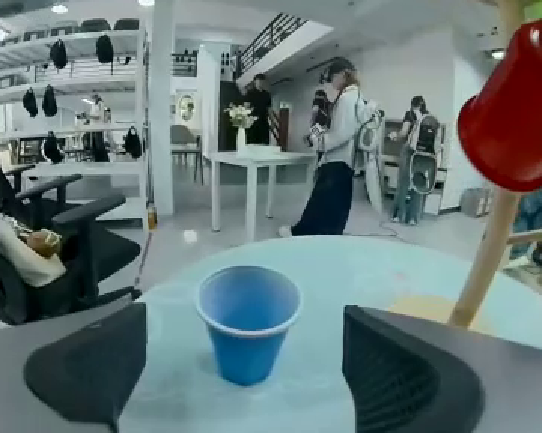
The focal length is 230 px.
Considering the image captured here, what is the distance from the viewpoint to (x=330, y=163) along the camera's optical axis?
5.717ft

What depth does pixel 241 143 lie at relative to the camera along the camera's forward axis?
187.2cm

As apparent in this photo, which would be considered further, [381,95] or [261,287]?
[381,95]

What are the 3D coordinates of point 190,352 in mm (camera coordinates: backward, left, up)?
(-186, 70, -127)

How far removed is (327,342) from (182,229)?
2219 mm

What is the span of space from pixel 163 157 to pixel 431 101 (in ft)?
12.901

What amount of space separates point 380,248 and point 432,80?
3.965 meters

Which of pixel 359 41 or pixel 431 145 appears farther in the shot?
pixel 359 41

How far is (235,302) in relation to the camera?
18.0 cm

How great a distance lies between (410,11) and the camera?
2.301 m

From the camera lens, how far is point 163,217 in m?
2.445

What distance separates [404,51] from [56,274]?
4.964 metres

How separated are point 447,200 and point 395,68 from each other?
2404mm

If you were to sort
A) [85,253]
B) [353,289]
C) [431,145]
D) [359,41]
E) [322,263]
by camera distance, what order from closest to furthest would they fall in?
[353,289], [322,263], [85,253], [431,145], [359,41]

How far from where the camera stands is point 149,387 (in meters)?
0.146

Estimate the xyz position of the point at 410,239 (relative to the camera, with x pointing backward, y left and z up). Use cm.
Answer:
(-238.3, -154.4, -27.5)

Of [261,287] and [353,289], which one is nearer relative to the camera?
[261,287]

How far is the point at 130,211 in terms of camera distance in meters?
2.034

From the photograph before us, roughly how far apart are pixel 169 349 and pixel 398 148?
3.609 meters

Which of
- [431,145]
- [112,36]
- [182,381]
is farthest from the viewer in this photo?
[431,145]

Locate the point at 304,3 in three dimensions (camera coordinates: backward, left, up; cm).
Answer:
(-236.6, -55.5, 286.7)

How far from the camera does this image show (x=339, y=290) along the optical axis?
295mm

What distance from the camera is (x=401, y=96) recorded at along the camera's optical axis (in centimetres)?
338.7
